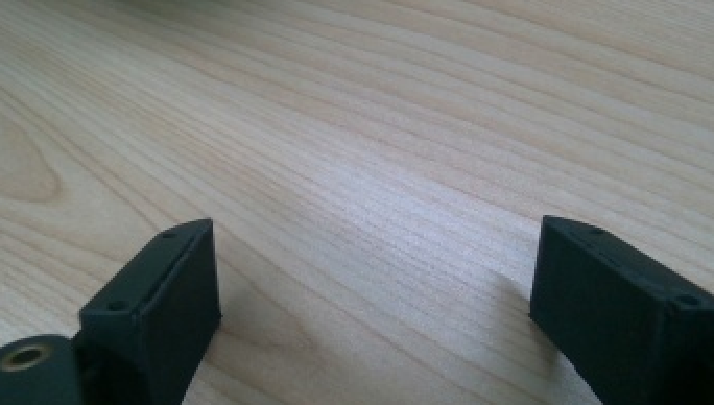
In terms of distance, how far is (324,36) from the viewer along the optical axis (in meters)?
0.153

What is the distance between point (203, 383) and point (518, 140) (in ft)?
0.343

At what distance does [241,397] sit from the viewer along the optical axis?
9.4cm

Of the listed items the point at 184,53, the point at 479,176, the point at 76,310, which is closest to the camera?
the point at 76,310

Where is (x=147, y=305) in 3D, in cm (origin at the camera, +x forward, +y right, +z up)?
(6.1, -2.9, -1.4)

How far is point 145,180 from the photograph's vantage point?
0.398 feet

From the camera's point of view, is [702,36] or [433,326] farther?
[702,36]

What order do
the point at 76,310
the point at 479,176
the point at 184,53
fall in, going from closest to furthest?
the point at 76,310
the point at 479,176
the point at 184,53

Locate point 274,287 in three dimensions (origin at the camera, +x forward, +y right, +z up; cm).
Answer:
(10.7, -2.0, -2.0)

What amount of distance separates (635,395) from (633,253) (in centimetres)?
2.2

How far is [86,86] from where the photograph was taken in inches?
5.45

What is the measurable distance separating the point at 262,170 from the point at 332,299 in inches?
1.65

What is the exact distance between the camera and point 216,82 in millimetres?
141

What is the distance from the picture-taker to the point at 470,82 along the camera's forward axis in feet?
0.473

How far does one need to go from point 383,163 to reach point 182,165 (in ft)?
0.182

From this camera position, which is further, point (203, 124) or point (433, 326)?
point (203, 124)

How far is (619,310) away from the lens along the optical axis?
70 millimetres

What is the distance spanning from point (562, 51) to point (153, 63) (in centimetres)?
13.3

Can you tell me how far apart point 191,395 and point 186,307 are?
0.106ft

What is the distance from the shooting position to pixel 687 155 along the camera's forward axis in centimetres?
13.2

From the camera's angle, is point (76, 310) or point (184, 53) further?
point (184, 53)

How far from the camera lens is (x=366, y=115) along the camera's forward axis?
0.445 feet

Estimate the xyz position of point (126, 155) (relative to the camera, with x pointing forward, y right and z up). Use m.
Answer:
(0.125, -0.065, 0.013)
